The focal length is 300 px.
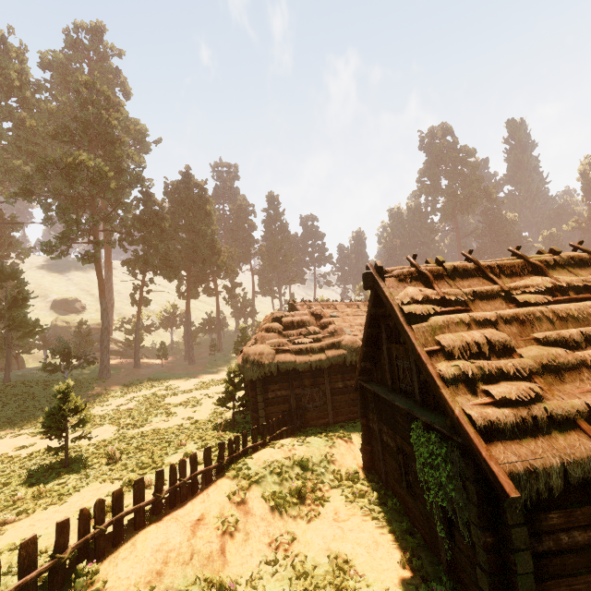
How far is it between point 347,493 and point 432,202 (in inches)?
3191

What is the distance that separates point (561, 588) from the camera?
201 inches

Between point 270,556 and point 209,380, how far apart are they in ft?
74.2

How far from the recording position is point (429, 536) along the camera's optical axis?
780 cm

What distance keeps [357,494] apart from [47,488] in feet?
36.1

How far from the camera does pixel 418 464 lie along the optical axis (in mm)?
7914

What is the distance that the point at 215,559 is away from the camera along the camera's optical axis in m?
7.73

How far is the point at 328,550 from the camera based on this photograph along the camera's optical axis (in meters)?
8.12

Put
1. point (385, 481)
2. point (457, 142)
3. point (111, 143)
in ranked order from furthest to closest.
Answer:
1. point (457, 142)
2. point (111, 143)
3. point (385, 481)

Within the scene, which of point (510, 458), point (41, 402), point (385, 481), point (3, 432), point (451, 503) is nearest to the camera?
point (510, 458)

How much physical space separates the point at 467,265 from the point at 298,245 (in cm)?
6731

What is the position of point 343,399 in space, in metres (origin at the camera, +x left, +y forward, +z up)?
(-2.65, 16.45, -5.78)

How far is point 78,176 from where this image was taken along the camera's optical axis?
3097 cm

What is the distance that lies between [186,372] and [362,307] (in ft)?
82.2

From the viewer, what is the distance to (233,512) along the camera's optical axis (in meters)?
8.98

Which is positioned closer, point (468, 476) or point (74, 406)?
point (468, 476)

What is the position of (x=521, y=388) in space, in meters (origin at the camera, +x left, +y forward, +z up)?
(-4.51, 5.90, -1.85)

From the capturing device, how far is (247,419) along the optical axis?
18.4 metres

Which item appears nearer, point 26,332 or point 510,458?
point 510,458

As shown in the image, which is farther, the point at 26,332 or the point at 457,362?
the point at 26,332

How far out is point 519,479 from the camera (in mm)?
4898

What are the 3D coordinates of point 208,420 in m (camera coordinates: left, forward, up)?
(5.26, 17.81, -7.54)

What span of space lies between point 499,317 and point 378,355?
187 inches
